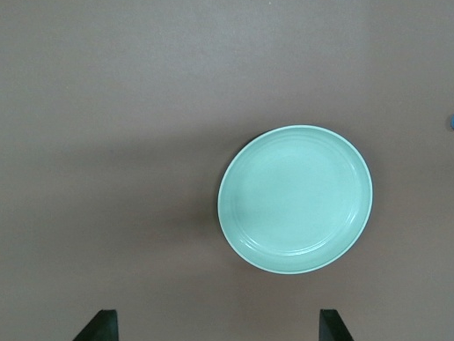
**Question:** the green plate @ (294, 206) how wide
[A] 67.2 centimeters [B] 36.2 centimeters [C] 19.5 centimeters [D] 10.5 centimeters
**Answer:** [C]

